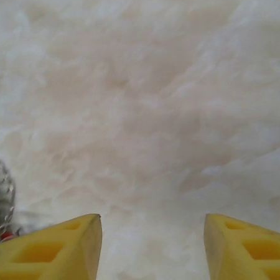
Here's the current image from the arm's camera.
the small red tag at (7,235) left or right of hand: Left
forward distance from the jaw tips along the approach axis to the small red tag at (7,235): 7.5 cm
